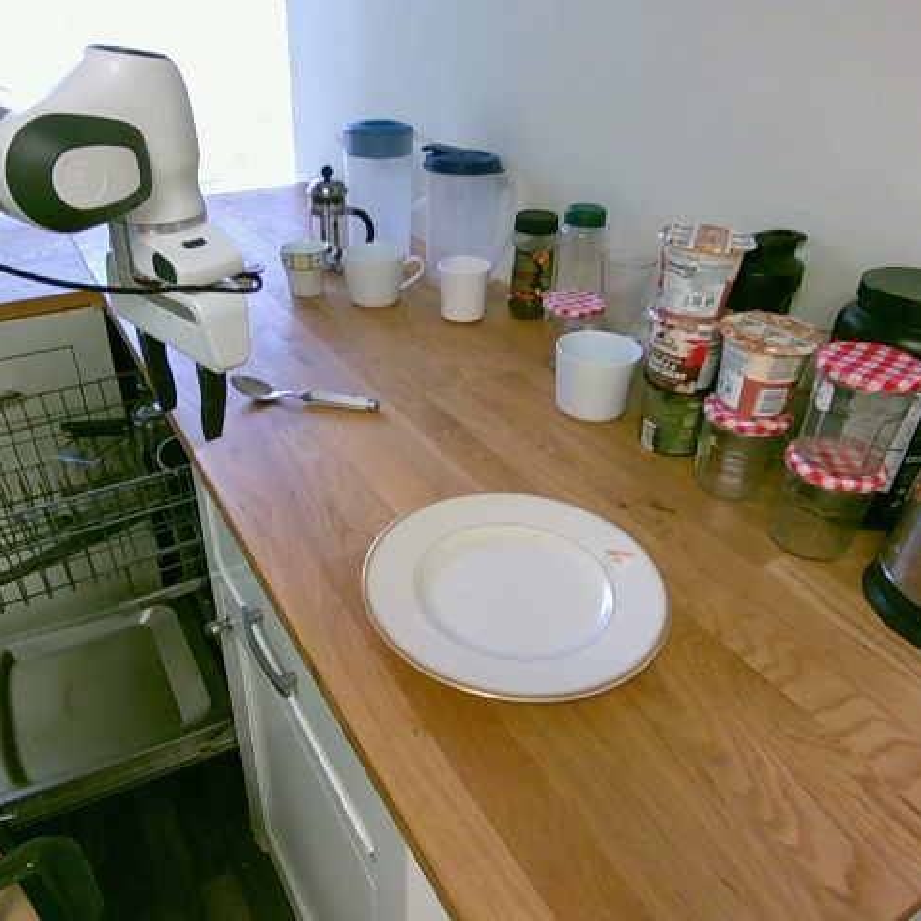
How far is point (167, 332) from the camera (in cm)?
70.7
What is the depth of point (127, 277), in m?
0.730
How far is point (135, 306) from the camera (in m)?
0.737
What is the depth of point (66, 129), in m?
0.536
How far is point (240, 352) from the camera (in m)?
0.671
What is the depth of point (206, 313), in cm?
63.7
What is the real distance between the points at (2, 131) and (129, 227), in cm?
11.9
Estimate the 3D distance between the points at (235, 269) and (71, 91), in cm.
17.6
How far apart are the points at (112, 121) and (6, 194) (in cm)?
9.6
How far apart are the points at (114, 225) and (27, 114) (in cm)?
11.9
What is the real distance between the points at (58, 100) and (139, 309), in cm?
22.0
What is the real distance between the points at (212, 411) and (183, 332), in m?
0.086
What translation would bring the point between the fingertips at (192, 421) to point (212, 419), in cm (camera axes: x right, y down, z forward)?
3.2, 0.1, -4.9
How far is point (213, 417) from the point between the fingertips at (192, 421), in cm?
5.9
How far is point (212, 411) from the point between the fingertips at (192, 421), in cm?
6.4
